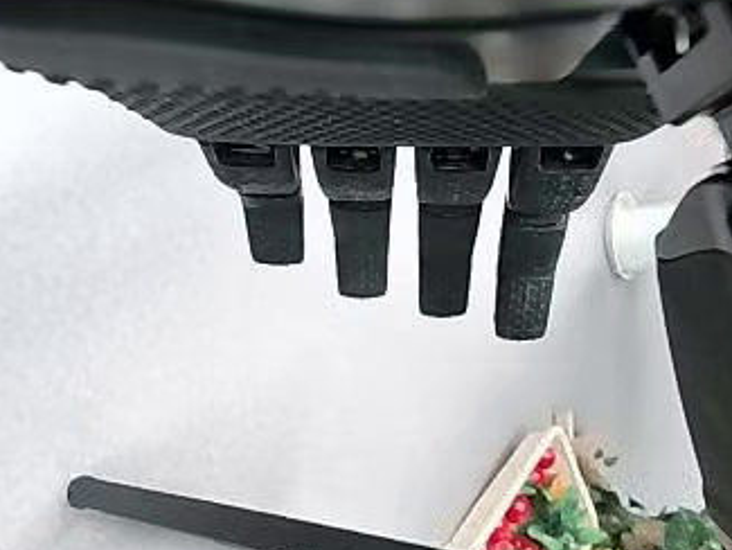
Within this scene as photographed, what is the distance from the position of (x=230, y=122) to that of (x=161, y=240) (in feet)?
2.177

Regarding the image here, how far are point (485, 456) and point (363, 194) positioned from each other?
3.850ft

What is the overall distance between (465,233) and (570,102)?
0.250 feet

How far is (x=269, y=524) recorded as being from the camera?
18.58 inches

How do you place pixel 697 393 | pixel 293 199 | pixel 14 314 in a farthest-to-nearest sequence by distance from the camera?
1. pixel 14 314
2. pixel 293 199
3. pixel 697 393

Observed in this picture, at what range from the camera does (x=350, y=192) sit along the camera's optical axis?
143 mm

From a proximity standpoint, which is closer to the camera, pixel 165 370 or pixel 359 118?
pixel 359 118

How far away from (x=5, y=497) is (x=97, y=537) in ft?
0.324

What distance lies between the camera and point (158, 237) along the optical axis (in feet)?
2.377

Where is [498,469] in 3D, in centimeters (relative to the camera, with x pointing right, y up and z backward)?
(26.0, -37.8, -127.6)

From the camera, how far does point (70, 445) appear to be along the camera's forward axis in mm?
631

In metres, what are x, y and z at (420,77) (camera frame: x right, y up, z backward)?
(0.005, 0.018, -0.064)

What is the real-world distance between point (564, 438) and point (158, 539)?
38.07 inches

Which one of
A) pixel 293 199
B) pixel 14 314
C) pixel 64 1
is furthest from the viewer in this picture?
pixel 14 314

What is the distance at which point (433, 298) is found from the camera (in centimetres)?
17.0

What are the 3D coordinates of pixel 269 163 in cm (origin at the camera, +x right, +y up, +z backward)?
(-1.8, 2.0, -13.2)

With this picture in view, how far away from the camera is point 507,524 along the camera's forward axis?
1.182 m

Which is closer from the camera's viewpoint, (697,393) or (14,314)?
(697,393)

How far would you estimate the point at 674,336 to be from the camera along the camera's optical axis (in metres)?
0.082

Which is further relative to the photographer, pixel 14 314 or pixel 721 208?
pixel 14 314

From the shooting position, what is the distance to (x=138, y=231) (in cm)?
70.5

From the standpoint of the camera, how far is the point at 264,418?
32.36 inches

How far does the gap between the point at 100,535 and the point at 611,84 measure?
2.259 ft
